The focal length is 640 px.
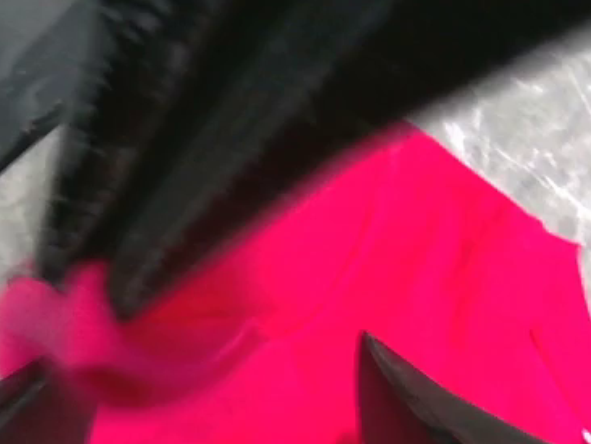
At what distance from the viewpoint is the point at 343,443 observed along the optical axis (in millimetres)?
262

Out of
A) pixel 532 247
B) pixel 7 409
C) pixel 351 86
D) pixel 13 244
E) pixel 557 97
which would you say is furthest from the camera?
pixel 557 97

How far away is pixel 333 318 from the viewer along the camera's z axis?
27.2 centimetres

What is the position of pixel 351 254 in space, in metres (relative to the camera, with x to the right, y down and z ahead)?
(0.023, 0.014, 0.274)

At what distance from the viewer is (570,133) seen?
0.305 meters

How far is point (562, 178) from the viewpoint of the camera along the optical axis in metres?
0.301

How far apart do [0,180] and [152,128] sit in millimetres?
258

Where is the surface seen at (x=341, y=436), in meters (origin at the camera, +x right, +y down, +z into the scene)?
(0.019, 0.090, 0.262)

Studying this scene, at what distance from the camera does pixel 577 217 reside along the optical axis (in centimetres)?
29.9

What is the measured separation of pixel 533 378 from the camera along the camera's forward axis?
27.8 centimetres

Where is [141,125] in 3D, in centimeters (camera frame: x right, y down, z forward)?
(-1.0, -0.6, 4.1)

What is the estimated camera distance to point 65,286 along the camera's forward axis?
0.061m

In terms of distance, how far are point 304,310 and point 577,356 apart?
123mm

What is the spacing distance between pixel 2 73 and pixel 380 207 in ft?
0.575

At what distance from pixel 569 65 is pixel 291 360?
0.619ft

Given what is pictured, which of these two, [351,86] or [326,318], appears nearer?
[351,86]

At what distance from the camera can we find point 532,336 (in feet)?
0.925

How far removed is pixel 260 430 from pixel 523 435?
186mm

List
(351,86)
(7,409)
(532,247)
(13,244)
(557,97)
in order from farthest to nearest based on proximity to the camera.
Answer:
1. (557,97)
2. (532,247)
3. (13,244)
4. (7,409)
5. (351,86)

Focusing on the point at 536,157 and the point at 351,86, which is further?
the point at 536,157

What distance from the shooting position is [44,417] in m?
0.107

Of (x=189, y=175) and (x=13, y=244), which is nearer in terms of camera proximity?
(x=189, y=175)
